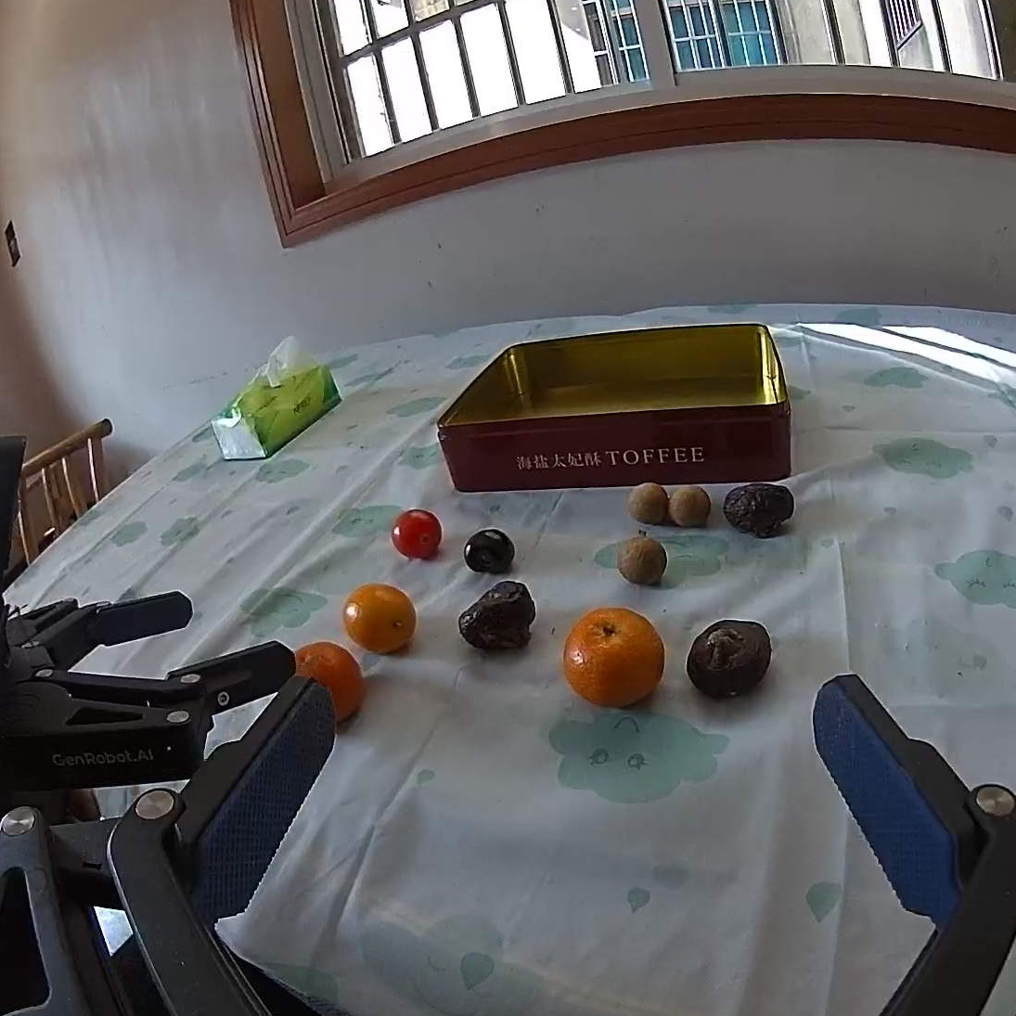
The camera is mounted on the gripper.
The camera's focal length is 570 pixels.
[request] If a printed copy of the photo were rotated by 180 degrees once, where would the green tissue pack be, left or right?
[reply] Right
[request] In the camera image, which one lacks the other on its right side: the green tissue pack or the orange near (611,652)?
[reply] The orange
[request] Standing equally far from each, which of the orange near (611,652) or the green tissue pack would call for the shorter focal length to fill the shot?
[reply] The green tissue pack
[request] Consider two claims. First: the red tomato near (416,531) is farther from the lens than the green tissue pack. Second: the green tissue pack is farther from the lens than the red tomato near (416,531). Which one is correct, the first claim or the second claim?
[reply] The second claim
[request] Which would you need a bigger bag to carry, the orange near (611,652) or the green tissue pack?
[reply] The green tissue pack
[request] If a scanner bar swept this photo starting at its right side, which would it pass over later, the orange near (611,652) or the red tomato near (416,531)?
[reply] The red tomato
